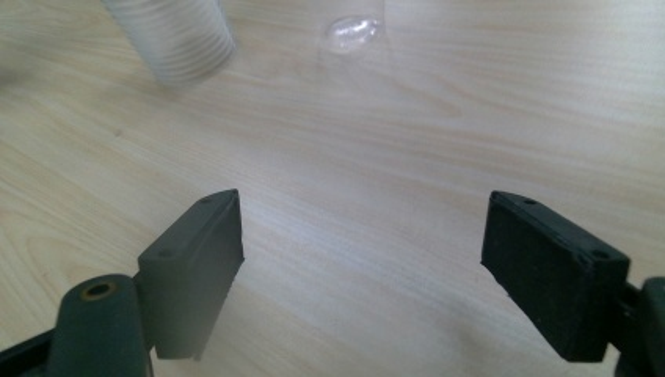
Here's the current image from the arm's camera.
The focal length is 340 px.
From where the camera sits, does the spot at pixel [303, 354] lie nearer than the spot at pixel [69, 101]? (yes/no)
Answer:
Yes.
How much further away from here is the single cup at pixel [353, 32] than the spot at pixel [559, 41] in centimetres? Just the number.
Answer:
4.4
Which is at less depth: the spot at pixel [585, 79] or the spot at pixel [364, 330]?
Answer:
spot at pixel [364, 330]
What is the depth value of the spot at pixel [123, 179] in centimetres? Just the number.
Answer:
20.6
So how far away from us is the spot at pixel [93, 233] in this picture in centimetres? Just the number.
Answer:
18.6
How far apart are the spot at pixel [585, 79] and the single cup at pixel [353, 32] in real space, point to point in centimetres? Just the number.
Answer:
14.9
